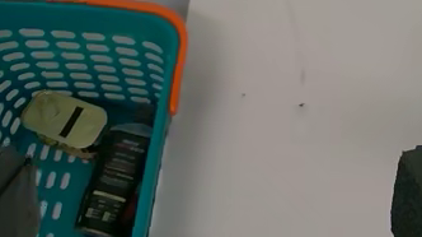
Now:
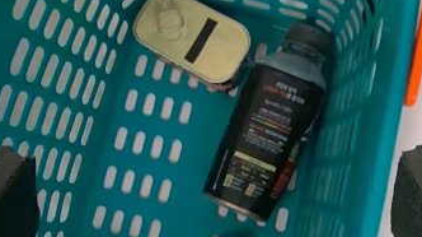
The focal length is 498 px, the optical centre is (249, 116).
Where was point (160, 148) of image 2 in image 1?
[45, 210]
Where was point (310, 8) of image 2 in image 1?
[150, 93]
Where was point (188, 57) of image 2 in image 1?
[62, 134]
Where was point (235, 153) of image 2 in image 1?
[94, 192]
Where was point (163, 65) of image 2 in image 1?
[48, 149]
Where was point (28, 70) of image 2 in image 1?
out of view
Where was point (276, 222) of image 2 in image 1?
out of view
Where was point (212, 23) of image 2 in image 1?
[80, 109]
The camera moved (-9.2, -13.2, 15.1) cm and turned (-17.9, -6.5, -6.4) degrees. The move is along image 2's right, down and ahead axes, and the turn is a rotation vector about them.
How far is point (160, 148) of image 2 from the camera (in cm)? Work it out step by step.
In image 1: (45, 210)
Lens distortion: small
With the camera's turn undone = (45, 210) rotated by (17.9, 6.5, 6.4) degrees = (109, 33)
Shift in y = 33 - 148 = -115 px
Pixels from centre = 33 - 116 = -83 px
Depth = (focal length * move down - pixels from centre * move ahead) / shift = (498 * (-13.2) - (-83) * 15.1) / (-115) = (-6573.6 - (-1253.3)) / (-115) = -5320.3 / (-115) = 46.3 cm
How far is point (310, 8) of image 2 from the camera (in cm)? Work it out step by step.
In image 1: (150, 93)
Lens distortion: small
With the camera's turn undone = (150, 93) rotated by (17.9, 6.5, 6.4) degrees = (216, -77)
Shift in x = 216 - 310 = -94 px
Pixels from centre = 216 - 249 = -33 px
Depth = (focal length * move right - pixels from centre * move ahead) / shift = (498 * (-9.2) - (-33) * 15.1) / (-94) = (-4581.6 - (-498.3)) / (-94) = -4083.3 / (-94) = 43.4 cm
